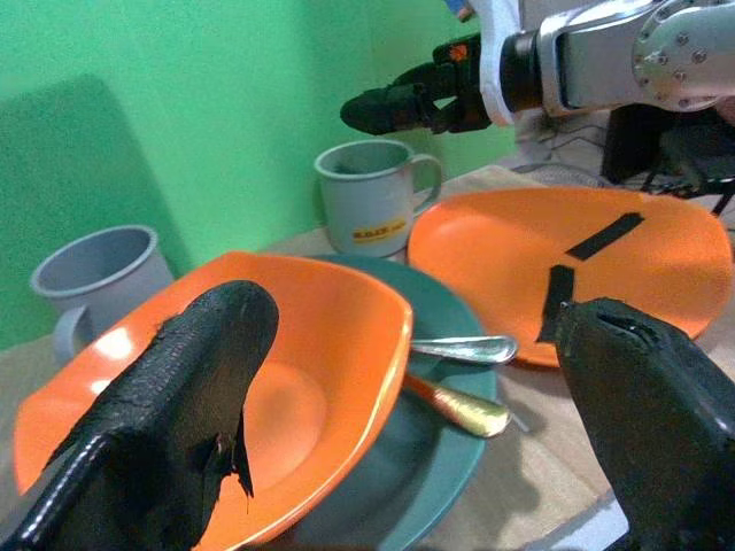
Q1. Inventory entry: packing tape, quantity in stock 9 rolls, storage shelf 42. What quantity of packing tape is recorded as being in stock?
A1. The recorded quantity of packing tape in stock is 9 rolls.

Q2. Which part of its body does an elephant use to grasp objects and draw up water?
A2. An elephant uses its trunk to grasp objects and draw up water.

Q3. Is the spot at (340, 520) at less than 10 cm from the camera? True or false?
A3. False.

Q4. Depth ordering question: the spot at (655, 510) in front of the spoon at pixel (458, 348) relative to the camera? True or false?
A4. True.

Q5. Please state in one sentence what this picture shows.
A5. The picture shows robotic grippers near a table holding mugs, orange and teal dishes, and metal utensils.

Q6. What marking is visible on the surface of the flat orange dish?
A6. Two black strips

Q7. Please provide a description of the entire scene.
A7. Tableware is arranged on a table in front of a bright green backdrop, including two greyish mugs, an orange bowl resting on a teal plate, and another orange dish. Two utensil handles extend over the edge of the teal plate. Dark gripper fingers occupy the foreground, and a second robotic arm reaches in from the upper right.

